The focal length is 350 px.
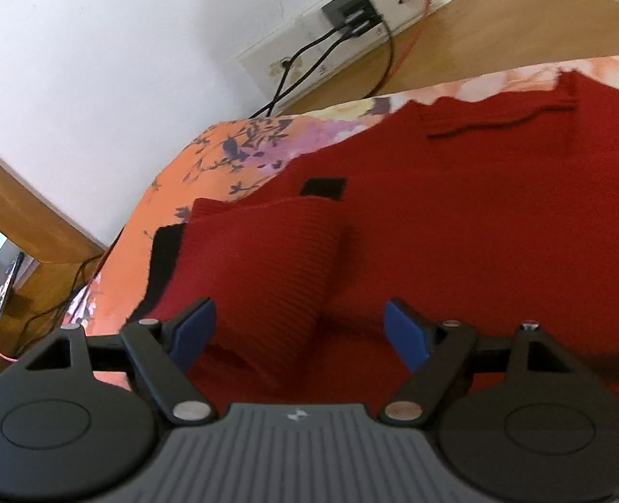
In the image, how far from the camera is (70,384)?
2.25 inches

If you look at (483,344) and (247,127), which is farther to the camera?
(247,127)

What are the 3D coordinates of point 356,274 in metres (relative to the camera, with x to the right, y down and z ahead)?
(0.030, 0.015, 0.228)

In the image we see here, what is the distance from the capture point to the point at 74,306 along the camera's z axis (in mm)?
461

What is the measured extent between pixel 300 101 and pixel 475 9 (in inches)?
11.17

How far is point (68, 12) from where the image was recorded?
0.282m

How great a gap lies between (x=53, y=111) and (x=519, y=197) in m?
0.512

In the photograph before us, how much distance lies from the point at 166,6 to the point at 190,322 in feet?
1.323

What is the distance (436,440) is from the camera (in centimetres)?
5.2

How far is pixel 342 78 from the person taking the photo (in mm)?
427

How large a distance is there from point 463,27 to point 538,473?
1.569 feet

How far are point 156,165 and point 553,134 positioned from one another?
463 mm

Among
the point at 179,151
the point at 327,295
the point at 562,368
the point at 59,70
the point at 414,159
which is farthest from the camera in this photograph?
the point at 179,151

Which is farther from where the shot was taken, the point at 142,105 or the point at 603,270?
the point at 142,105

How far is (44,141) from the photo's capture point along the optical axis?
1.215 feet

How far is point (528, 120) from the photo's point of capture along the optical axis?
21.8 centimetres

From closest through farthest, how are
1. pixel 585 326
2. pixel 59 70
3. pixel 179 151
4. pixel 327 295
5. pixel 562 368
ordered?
1. pixel 562 368
2. pixel 585 326
3. pixel 327 295
4. pixel 59 70
5. pixel 179 151

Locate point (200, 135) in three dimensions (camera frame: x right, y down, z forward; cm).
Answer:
(-13.6, -14.2, 41.5)

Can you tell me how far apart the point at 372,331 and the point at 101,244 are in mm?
470

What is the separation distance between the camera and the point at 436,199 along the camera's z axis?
0.234m

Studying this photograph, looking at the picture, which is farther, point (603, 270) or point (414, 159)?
point (414, 159)

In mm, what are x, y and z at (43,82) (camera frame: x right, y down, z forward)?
(-339, -207, 324)

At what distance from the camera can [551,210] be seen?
182 millimetres
